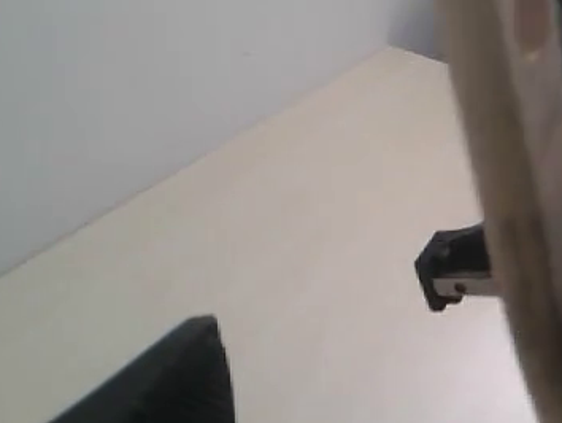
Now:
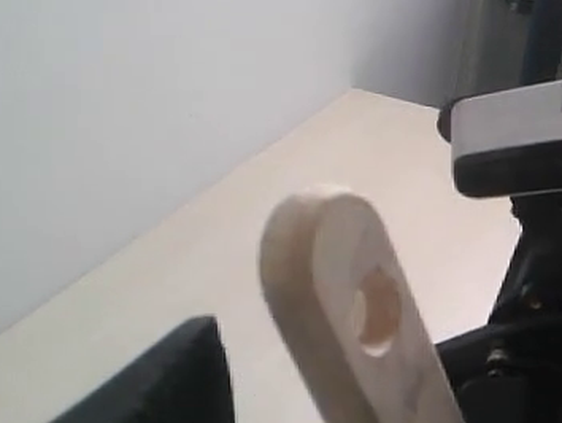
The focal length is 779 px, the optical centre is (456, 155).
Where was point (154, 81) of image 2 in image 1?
[204, 14]
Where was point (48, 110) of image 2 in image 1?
[102, 30]
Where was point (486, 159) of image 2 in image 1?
moved
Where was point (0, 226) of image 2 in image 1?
[50, 142]
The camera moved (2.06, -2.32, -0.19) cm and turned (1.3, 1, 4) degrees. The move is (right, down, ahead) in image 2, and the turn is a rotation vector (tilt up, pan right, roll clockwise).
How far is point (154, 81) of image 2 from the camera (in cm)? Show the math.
Match in image 1: (204, 14)
Lens distortion: small
With the camera's turn undone = (204, 14) rotated by (-1.3, -1, -4) degrees = (181, 50)
Disparity in y = 50 − 81 = -31 px
Pixels from centre = 50 − 155 = -105 px
Depth = (focal length × move down − pixels from centre × move ahead) / disparity = (779 × (-2.32) − (-105) × (-0.19)) / (-31) = (-1807.28 − 19.95) / (-31) = -1827.23 / (-31) = 58.9 cm
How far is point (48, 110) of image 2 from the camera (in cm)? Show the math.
Match in image 1: (102, 30)
Lens distortion: small
With the camera's turn undone = (102, 30) rotated by (-1.3, -1, -4) degrees = (79, 73)
Disparity in y = 73 − 110 = -37 px
Pixels from centre = 73 − 155 = -82 px
Depth = (focal length × move down − pixels from centre × move ahead) / disparity = (779 × (-2.32) − (-82) × (-0.19)) / (-37) = (-1807.28 − 15.58) / (-37) = -1822.86 / (-37) = 49.3 cm
